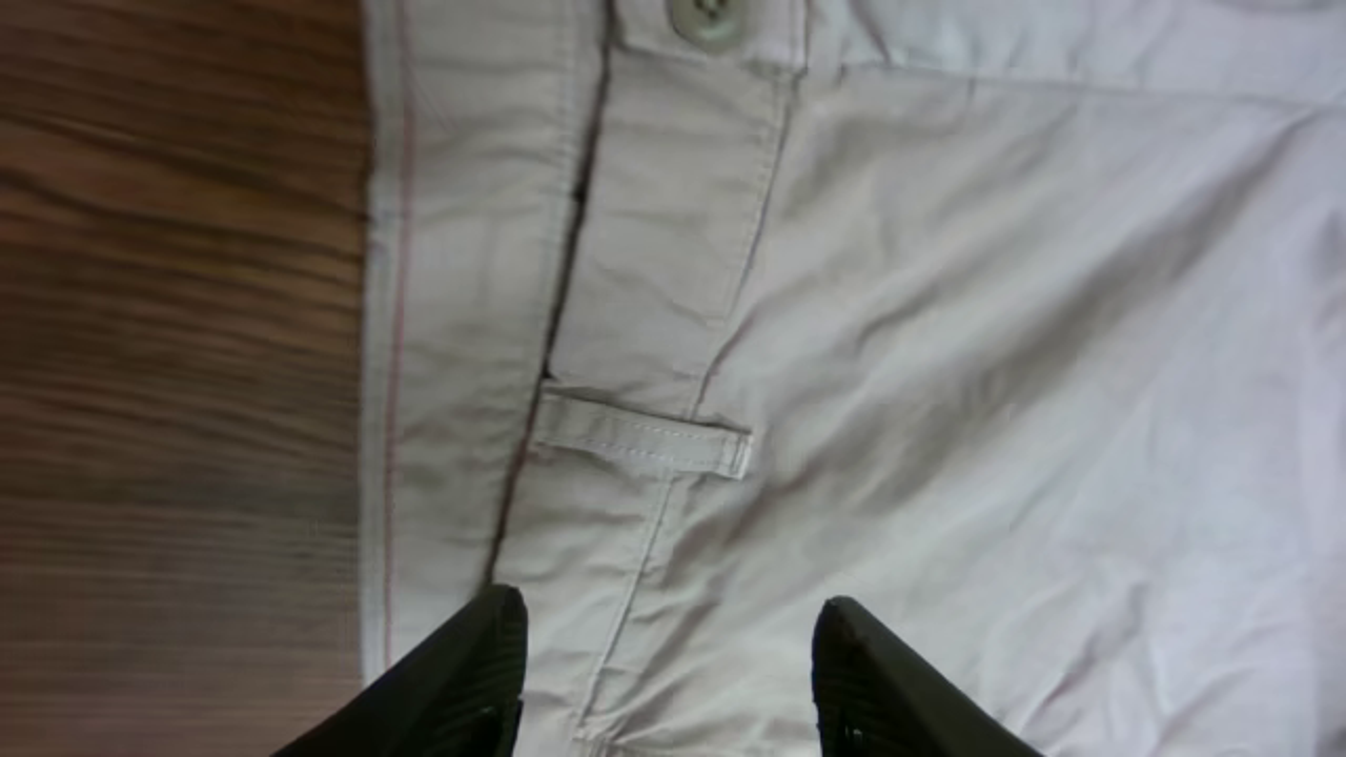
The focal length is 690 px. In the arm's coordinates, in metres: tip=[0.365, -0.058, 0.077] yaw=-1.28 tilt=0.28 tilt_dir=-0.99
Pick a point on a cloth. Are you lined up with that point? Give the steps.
Cloth: pixel (857, 295)
Spot straight below the gripper: (581, 389)
Error right in the picture ≈ 0.073 m
Error up in the picture ≈ 0.021 m
Picture right, in the arm's axes = (cos(yaw), sin(yaw)) = (cos(-1.28), sin(-1.28)) = (0.287, -0.958)
Picture up, in the arm's axes = (-sin(yaw), cos(yaw)) = (0.958, 0.287)
Move = error right · picture right + error up · picture up = 0.073 · (0.287, -0.958) + 0.021 · (0.958, 0.287) = (0.041, -0.064) m
Target = tip + move = (0.365, -0.058) + (0.041, -0.064) = (0.406, -0.122) m
Length of the move = √(0.041² + (-0.064)²) = 0.076 m
Lined up (within 0.02 m)? 0.076 ≥ 0.02, so no
